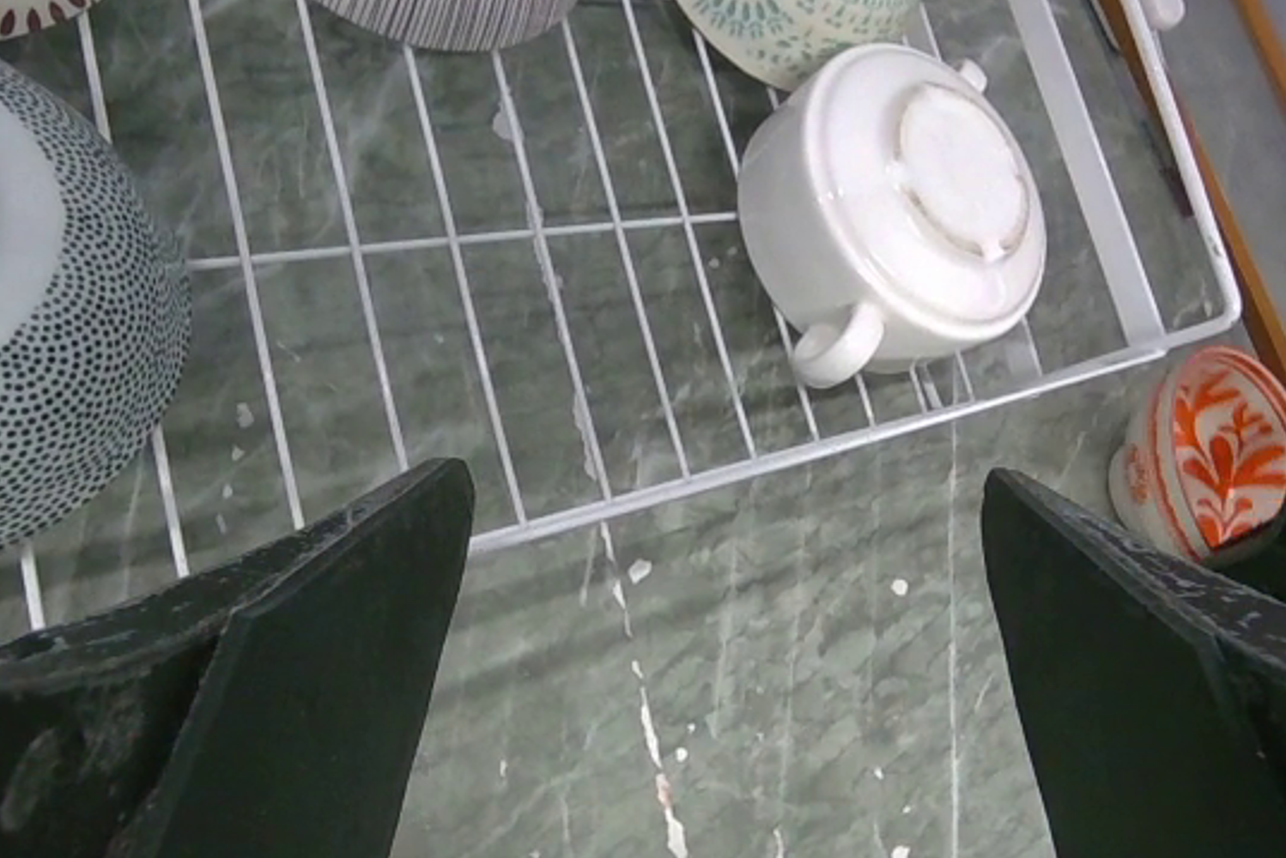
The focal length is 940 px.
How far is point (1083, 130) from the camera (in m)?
0.332
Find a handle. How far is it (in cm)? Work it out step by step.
Position in the image: (834, 353)
Endpoints: (795, 370), (882, 326)
Apparent size = √((882 - 795)² + (370 - 326)²) = 97 px
True size ≈ 3.0 cm
Distance from the camera = focal length × true size / apparent size = 940 × 3.0 / 97 = 29.1 cm
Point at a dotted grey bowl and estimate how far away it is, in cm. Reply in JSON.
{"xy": [68, 401], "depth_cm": 16.7}
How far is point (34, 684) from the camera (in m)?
0.064
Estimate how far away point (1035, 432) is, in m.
0.434
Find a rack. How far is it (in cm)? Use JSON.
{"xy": [774, 425], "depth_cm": 35.7}
